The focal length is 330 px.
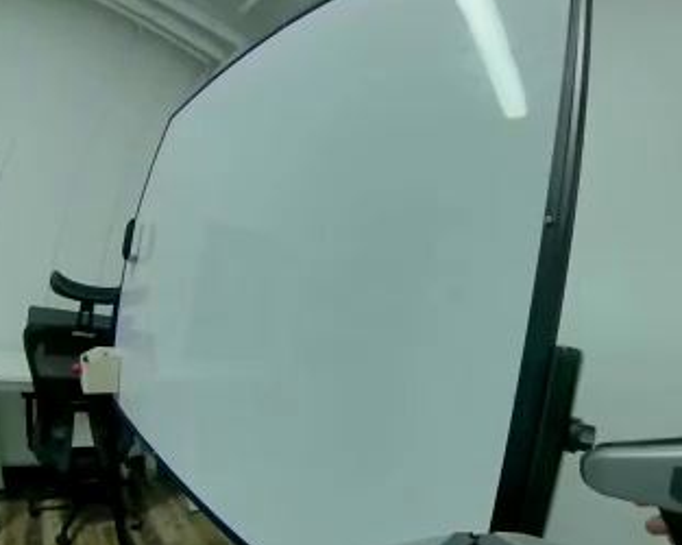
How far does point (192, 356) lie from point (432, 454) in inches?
17.52

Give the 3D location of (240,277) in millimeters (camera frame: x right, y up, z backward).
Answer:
(-133, -4, -471)

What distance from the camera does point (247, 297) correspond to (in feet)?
1.465

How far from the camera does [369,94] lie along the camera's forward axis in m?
0.391

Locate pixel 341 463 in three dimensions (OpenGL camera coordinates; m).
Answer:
(-0.010, -0.170, -0.275)

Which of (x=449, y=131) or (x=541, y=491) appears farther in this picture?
(x=449, y=131)

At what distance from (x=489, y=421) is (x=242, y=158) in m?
0.539

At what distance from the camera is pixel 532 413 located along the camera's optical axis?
0.545 ft

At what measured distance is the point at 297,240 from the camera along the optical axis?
0.397 meters

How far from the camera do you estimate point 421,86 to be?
13.24 inches

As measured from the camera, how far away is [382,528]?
22.6cm

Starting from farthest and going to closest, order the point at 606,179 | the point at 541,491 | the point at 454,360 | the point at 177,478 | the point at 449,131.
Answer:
the point at 606,179 > the point at 177,478 > the point at 449,131 > the point at 454,360 > the point at 541,491

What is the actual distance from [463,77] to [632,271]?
628 millimetres

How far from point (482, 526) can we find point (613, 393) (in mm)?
615

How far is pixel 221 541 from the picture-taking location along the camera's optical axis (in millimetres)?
1382

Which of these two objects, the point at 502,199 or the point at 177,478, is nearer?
the point at 502,199

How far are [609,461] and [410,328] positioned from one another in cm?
17.6

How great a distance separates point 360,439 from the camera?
10.45 inches

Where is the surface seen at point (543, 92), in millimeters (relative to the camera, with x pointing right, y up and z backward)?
(148, 160, -237)

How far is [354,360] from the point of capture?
0.956ft

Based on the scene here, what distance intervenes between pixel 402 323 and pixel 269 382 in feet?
0.627

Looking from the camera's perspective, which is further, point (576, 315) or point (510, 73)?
point (576, 315)

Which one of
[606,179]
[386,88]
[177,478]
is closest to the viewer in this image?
[386,88]
